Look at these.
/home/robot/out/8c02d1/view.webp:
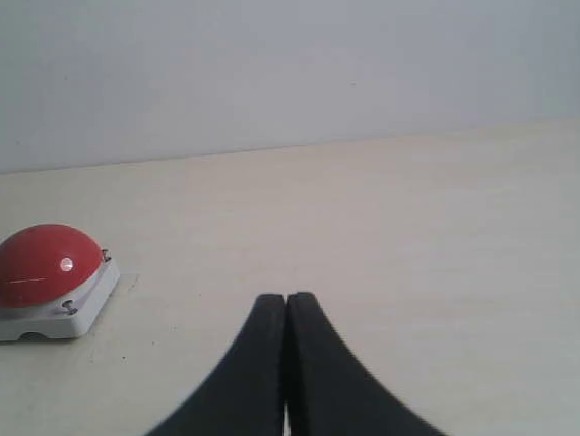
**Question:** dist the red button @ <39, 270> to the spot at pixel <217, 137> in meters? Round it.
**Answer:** 0.34 meters

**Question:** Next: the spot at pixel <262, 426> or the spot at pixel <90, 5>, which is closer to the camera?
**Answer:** The spot at pixel <262, 426>

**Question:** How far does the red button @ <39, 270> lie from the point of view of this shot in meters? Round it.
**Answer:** 0.39 meters

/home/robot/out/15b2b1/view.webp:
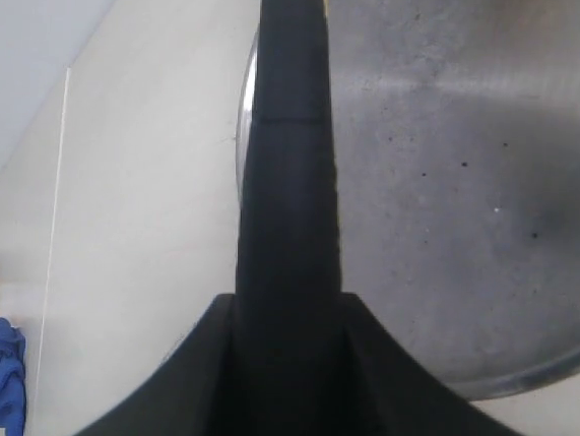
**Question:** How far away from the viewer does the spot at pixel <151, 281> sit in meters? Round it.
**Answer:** 0.36 meters

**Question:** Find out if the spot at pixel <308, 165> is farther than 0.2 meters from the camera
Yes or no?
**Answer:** No

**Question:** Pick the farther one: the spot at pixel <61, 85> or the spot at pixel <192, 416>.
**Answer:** The spot at pixel <61, 85>

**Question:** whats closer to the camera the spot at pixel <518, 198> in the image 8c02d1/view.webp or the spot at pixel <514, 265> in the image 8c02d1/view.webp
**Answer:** The spot at pixel <514, 265> in the image 8c02d1/view.webp

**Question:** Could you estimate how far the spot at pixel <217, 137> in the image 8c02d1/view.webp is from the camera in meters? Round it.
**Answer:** 0.67 meters

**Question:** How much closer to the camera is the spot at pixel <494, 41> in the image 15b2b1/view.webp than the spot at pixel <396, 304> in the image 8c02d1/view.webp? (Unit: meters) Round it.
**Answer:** 0.25 meters

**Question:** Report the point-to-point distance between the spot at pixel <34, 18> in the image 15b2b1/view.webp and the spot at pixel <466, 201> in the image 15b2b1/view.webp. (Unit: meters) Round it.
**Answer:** 0.58 meters

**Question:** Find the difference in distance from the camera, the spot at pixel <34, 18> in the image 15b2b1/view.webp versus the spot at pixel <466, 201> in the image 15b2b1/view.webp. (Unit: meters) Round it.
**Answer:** 0.41 meters

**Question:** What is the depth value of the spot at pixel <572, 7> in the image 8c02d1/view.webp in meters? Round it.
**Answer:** 0.59 meters

